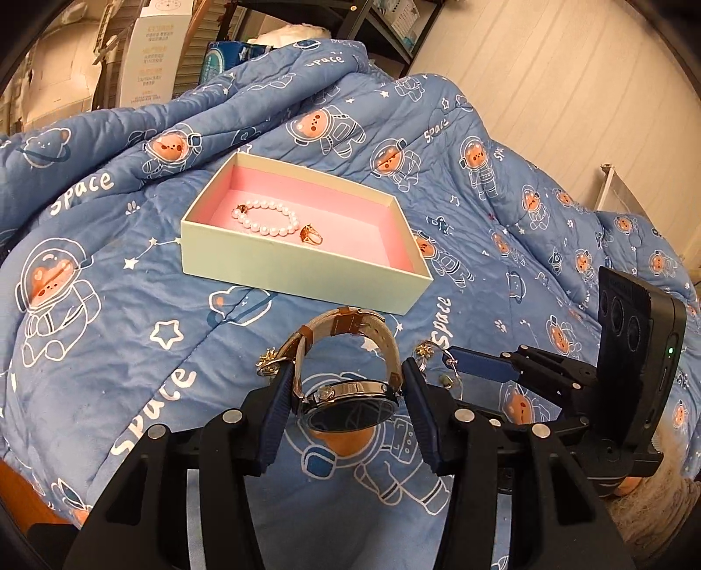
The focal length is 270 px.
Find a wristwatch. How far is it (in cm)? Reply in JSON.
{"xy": [349, 404], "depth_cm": 9.5}
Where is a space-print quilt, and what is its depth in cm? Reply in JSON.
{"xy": [127, 372], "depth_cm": 11.2}
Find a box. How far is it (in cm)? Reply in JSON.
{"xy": [329, 274], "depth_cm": 19.8}
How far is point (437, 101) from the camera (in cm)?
37.0
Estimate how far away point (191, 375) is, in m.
0.13
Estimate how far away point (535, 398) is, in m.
0.24
